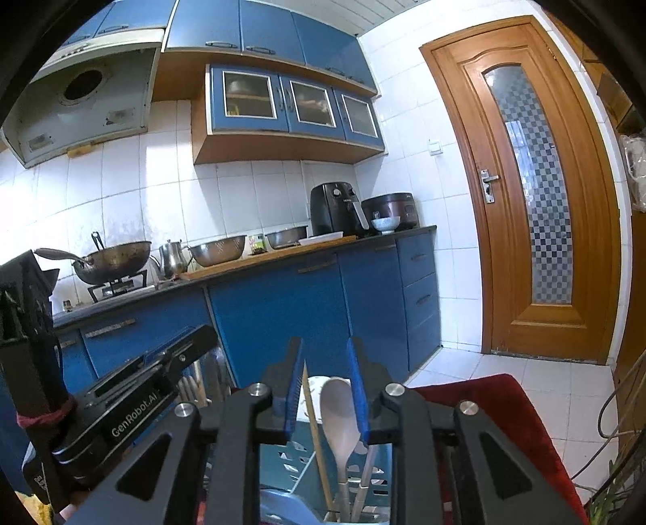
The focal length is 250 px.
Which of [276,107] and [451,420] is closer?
[451,420]

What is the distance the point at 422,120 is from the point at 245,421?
1.615 meters

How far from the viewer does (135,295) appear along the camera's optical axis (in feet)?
1.571

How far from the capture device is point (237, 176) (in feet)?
3.736

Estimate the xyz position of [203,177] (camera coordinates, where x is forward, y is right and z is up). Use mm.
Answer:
(1028, -583, 499)

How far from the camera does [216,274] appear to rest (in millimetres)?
599

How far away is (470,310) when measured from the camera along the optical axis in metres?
1.284

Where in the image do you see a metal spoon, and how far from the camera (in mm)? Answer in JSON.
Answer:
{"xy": [340, 408], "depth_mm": 139}

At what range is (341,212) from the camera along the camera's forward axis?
1.134 meters

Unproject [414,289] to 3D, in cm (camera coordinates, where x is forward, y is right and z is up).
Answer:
(122.4, 46.6, -4.7)

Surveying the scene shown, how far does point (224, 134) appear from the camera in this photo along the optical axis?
79.8 centimetres

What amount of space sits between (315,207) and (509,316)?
1220mm

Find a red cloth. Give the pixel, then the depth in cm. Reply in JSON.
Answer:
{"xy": [504, 404], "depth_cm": 25.2}

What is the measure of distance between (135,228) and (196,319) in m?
0.641

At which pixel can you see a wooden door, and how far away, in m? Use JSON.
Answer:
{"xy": [525, 194], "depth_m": 0.876}

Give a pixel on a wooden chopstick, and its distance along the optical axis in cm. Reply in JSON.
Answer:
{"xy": [311, 410], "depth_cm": 15.1}

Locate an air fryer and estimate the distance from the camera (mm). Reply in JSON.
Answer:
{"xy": [334, 210], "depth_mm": 1125}

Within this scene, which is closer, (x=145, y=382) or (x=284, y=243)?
(x=145, y=382)

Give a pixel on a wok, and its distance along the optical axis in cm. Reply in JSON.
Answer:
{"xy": [113, 263], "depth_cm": 53.7}

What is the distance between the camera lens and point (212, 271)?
0.601m

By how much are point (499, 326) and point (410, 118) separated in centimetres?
135.0

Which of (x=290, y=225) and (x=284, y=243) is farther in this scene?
(x=290, y=225)

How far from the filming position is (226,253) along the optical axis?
764 mm
